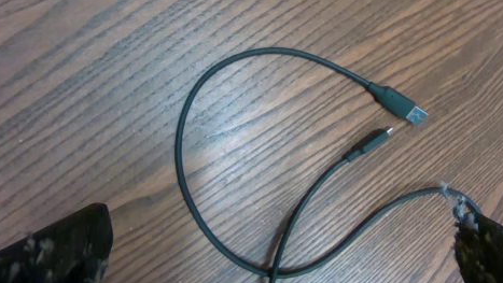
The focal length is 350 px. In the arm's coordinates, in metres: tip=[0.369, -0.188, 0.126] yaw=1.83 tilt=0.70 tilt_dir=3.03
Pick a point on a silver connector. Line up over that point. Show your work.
Silver connector: pixel (417, 115)
Going straight down, the gripper lands at: (227, 191)
Gap right in the image ≈ 0.136 m
Gap up in the image ≈ 0.054 m
Image right, in the arm's axes = (cos(yaw), sin(yaw)) = (cos(1.83), sin(1.83)) = (-0.256, 0.967)
Image up, in the arm's axes = (-sin(yaw), cos(yaw)) = (-0.967, -0.256)
Move = gap right × image right + gap up × image up = 0.136 × (-0.256, 0.967) + 0.054 × (-0.967, -0.256) = (-0.087, 0.118) m
Target = tip + move = (0.369, -0.188) + (-0.087, 0.118) = (0.282, -0.070) m
Length of the move = √((-0.087)² + 0.118²) = 0.147 m
Lined up already (within 0.02 m)? 0.147 ≥ 0.02, so no
